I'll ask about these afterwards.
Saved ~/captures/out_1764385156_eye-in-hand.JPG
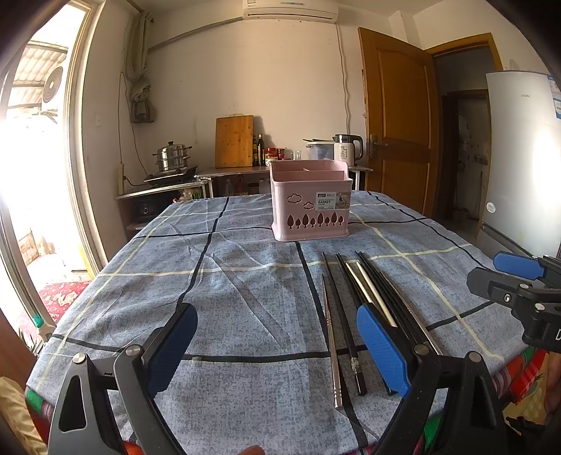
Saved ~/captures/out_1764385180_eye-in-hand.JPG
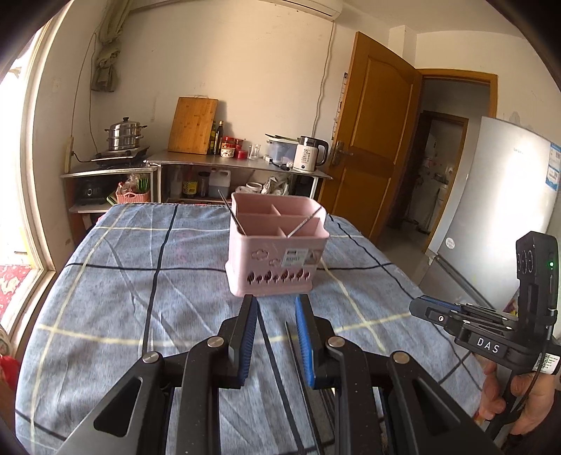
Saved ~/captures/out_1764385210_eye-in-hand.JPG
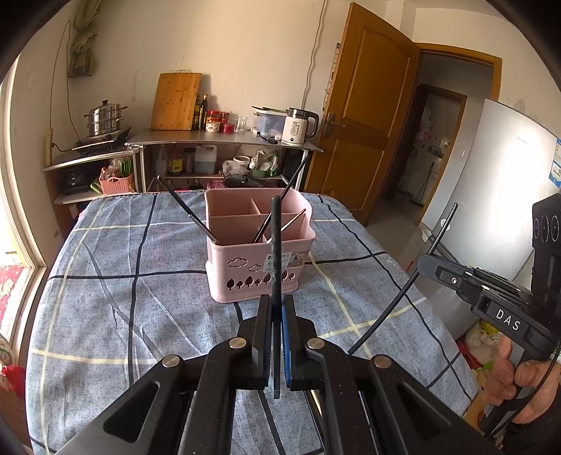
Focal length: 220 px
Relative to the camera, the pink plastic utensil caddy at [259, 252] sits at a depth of 279 mm.
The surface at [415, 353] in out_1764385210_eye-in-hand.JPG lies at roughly 281 mm from the camera.
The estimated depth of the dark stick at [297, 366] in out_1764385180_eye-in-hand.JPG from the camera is 242 mm.
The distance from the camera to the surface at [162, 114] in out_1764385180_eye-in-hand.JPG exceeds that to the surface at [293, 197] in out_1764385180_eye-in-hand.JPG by 854 mm.
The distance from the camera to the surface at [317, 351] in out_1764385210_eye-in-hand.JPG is 75 mm.
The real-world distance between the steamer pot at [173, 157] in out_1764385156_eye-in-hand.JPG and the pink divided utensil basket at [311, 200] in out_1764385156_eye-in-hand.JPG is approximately 1374 mm.
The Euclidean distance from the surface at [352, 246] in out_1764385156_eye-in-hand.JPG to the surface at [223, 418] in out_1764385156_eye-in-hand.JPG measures 327 mm.
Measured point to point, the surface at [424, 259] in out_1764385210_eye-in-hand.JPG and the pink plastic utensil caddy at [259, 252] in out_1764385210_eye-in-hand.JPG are 195 mm apart.
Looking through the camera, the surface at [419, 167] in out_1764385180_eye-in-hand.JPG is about 2730 mm away.
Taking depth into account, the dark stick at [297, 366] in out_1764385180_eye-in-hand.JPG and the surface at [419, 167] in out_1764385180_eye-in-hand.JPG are 3635 mm apart.
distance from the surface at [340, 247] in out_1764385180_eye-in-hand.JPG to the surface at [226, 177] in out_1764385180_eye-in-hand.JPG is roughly 1227 mm
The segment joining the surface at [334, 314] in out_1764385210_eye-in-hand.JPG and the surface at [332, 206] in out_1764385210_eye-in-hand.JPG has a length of 401 mm.
